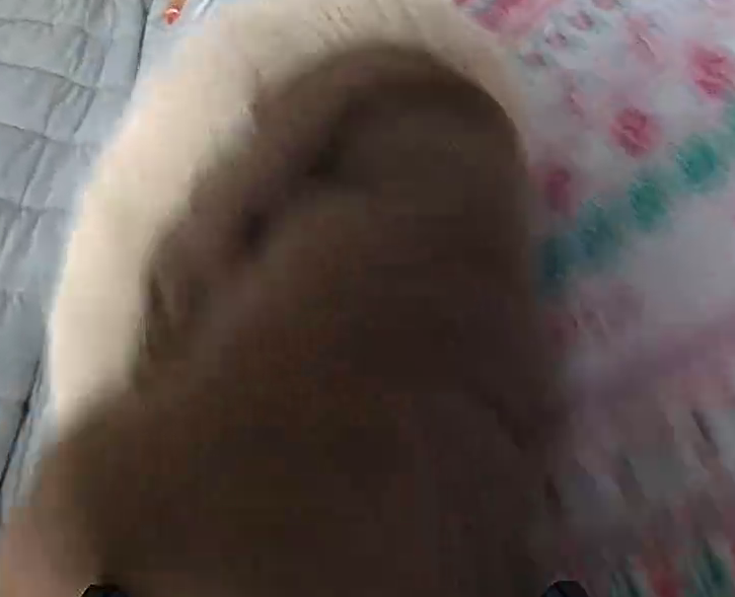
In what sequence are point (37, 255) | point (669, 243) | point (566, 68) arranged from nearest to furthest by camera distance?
point (669, 243), point (566, 68), point (37, 255)

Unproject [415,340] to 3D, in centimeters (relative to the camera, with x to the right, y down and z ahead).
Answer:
(0.9, 0.7, 11.3)

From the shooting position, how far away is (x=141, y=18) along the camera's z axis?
1153 mm

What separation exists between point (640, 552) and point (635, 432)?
2.6 centimetres

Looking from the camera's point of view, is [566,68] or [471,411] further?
[566,68]

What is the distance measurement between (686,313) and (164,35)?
45.02 inches

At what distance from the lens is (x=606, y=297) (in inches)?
5.75

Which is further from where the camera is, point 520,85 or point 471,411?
point 520,85

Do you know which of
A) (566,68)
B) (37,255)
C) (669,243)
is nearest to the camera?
(669,243)

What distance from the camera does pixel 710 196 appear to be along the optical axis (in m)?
0.132

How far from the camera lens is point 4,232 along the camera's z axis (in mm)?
757

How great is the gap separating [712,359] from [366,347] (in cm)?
7.3

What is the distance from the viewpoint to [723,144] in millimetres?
134

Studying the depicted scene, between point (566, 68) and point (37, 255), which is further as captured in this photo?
point (37, 255)

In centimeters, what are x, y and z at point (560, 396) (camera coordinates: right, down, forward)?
(4.6, 2.2, 14.5)

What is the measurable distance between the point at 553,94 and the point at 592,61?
0.018m

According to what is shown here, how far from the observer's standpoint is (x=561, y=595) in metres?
0.094

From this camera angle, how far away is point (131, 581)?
0.097 metres

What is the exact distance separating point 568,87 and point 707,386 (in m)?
0.110

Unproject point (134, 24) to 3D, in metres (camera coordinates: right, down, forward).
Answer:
(-0.451, -0.573, 1.126)

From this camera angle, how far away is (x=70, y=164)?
86.8 centimetres

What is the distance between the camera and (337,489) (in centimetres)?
9.7

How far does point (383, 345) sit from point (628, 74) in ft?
0.397
